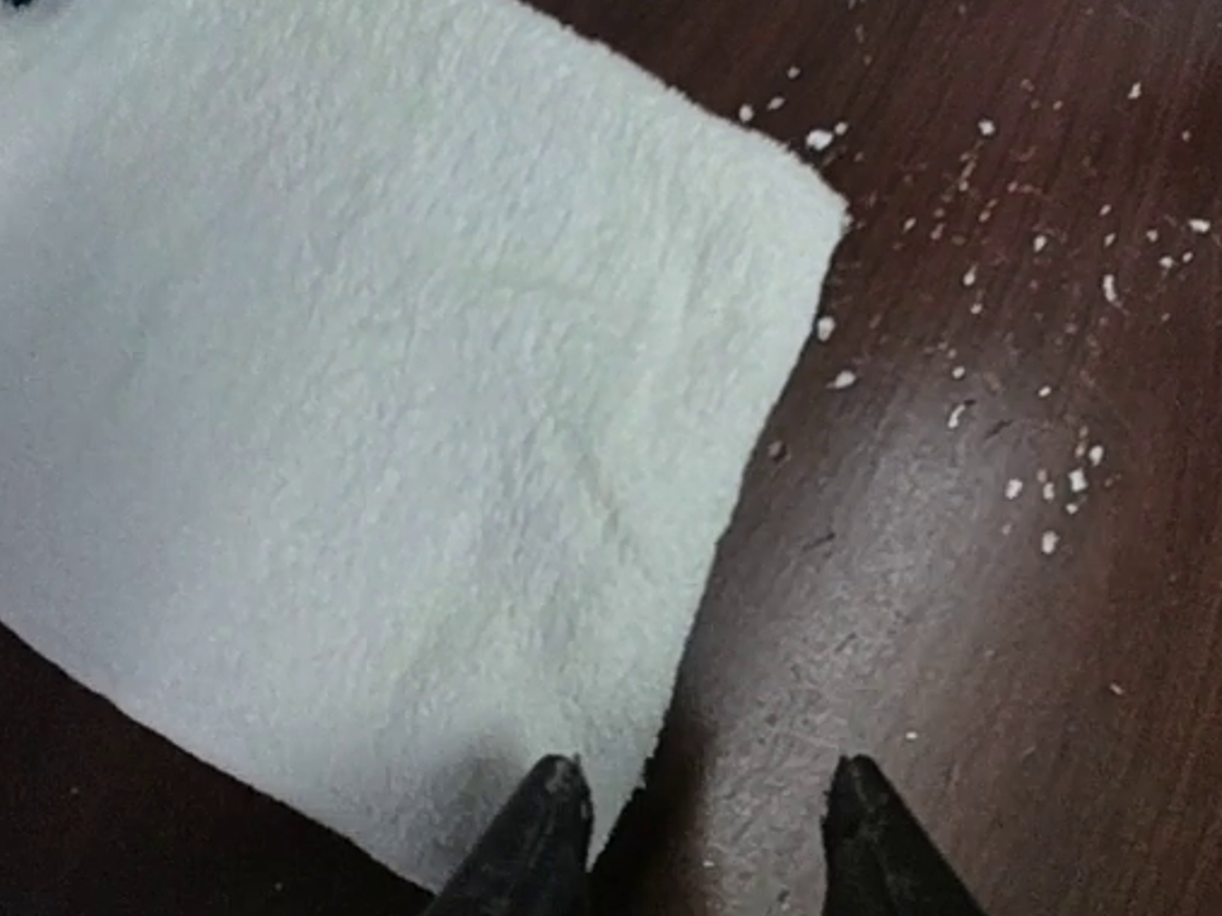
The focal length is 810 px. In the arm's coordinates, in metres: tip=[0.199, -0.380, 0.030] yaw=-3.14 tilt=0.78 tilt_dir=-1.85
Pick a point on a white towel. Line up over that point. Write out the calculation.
White towel: pixel (355, 329)
Going straight down, the gripper lands at: (659, 765)
Offset right in the image ≈ -0.051 m
Offset up in the image ≈ 0.064 m
Image right, in the arm's axes = (cos(yaw), sin(yaw)) = (cos(-3.14), sin(-3.14)) = (-1.000, -0.002)
Image up, in the arm's axes = (-sin(yaw), cos(yaw)) = (0.002, -1.000)
Move = offset right * image right + offset up * image up = -0.051 * (-1.000, -0.002) + 0.064 * (0.002, -1.000) = (0.051, -0.064) m
Goal = tip + move = (0.199, -0.380) + (0.051, -0.064) = (0.250, -0.444) m
Distance to move = sqrt(0.051^2 + (-0.064)^2) = 0.082 m
Lined up already (within 0.02 m)? 0.082 >= 0.02, so no
